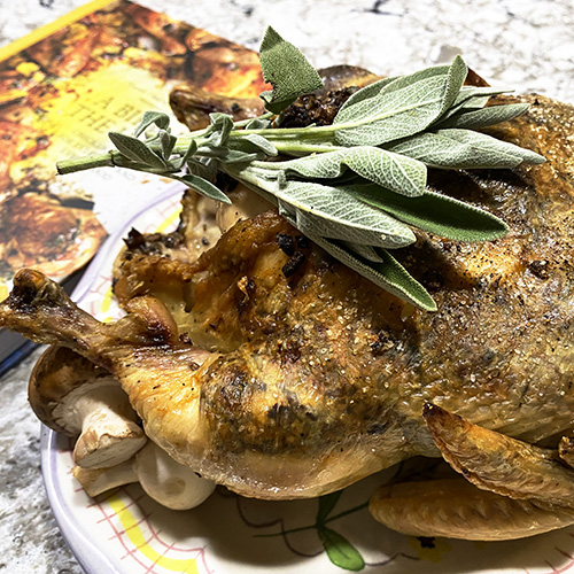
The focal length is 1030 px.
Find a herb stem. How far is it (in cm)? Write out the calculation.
Location: (86, 163)
Opposite edges: (56, 169), (118, 154)
Span in the image = sqrt((118 - 56)^2 + (169 - 154)^2) = 64 px
Actual span ≈ 2.4 cm
Depth = focal length * actual span / span in the image = 1030 * 2.4 / 64 = 38.6 cm
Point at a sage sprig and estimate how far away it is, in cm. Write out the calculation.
Location: (343, 162)
Opposite edges: (61, 162), (540, 162)
Span in the image = 540 - 61 = 479 px
Actual span ≈ 16.5 cm
Depth = focal length * actual span / span in the image = 1030 * 16.5 / 479 = 35.5 cm
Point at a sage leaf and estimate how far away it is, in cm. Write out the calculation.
Location: (436, 214)
Opposite edges: (355, 191), (506, 232)
Span in the image = sqrt((506 - 355)^2 + (232 - 191)^2) = 156 px
Actual span ≈ 5.2 cm
Depth = focal length * actual span / span in the image = 1030 * 5.2 / 156 = 34.3 cm
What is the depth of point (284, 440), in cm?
35.1
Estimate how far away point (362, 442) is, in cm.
36.1
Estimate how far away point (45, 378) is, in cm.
40.4
